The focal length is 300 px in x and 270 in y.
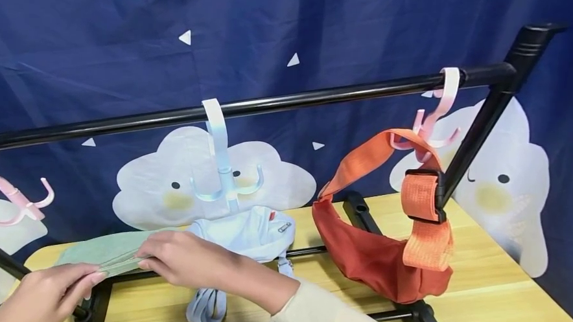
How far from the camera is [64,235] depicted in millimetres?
654

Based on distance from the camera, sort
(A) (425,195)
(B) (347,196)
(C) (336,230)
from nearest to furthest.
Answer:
(A) (425,195), (C) (336,230), (B) (347,196)

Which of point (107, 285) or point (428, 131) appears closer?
point (428, 131)

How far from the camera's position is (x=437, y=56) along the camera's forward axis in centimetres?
57.5

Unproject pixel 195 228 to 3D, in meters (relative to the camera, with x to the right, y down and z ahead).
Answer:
(-0.199, 0.163, 0.632)

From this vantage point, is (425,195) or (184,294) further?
(184,294)

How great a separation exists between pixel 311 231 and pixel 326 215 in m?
0.150

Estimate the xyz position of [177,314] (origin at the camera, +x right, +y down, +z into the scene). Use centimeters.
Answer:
(-19.8, 31.2, 50.6)

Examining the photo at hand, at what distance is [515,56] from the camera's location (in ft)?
1.009

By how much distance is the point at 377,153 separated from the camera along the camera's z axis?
39.8 cm

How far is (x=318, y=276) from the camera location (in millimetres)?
580

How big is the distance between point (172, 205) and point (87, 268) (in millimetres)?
308

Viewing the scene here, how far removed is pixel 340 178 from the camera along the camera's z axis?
0.454 metres

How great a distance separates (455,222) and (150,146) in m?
0.659

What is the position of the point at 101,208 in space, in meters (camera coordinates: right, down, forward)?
(-0.416, 0.118, 0.628)

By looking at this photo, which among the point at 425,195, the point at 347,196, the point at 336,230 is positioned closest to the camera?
the point at 425,195

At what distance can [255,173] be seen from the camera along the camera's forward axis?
675 millimetres

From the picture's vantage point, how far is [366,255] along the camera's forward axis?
51.5 centimetres

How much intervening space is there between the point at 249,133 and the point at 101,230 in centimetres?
46.3

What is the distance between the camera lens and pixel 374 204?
0.695 metres

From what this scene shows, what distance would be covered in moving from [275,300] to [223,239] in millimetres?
257

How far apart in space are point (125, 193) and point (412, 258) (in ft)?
1.816
